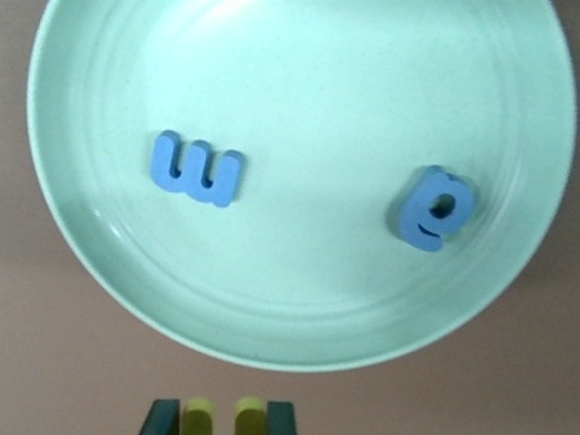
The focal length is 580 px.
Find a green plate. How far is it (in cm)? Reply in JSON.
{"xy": [344, 28], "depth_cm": 20.7}
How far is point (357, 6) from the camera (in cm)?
20.3
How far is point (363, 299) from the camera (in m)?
0.26
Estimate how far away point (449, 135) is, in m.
0.22
